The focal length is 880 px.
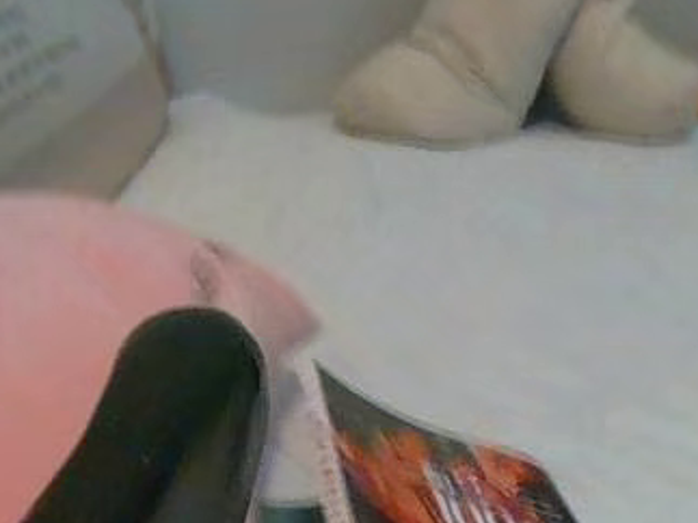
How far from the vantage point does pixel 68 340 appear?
0.307 meters

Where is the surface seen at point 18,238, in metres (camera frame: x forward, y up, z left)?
(0.372, 0.008, 0.129)

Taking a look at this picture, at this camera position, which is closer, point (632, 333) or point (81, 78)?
point (632, 333)

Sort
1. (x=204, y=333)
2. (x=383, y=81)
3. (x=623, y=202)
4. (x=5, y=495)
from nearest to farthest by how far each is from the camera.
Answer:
(x=204, y=333) < (x=5, y=495) < (x=623, y=202) < (x=383, y=81)

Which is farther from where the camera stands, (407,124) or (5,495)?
(407,124)

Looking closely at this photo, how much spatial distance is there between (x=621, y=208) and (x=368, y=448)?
57.6 centimetres

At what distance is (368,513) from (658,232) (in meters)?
0.569

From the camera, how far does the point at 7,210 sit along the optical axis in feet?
1.335

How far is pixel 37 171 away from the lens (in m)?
0.775

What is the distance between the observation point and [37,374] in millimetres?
286

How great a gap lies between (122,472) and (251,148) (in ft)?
3.259

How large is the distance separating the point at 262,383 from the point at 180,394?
2.1cm

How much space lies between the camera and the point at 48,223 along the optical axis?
0.391m

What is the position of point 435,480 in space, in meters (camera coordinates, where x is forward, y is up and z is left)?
(0.368, -0.094, -0.037)

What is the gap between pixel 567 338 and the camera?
0.592 m

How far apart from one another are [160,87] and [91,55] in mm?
213

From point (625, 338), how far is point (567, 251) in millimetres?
167

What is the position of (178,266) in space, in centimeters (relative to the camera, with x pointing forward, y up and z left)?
(38.1, -0.3, 6.9)

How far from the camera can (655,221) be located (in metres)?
0.817

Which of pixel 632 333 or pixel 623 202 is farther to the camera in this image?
pixel 623 202

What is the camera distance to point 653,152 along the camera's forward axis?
3.460ft

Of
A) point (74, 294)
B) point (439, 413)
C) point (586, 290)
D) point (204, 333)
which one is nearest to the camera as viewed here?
point (204, 333)

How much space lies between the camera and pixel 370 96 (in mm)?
1097
